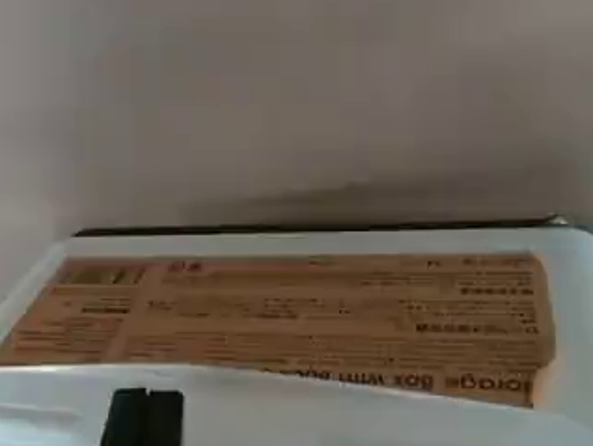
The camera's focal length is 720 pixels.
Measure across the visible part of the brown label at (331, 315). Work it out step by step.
Physical size ≈ 15.5 cm
Endpoints: (41, 293), (553, 332)
Size in pixels = √((553 − 41)² + (332 − 293)²) = 513 px
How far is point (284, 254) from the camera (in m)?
0.24
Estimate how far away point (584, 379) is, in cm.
16.0
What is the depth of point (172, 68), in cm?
23.4
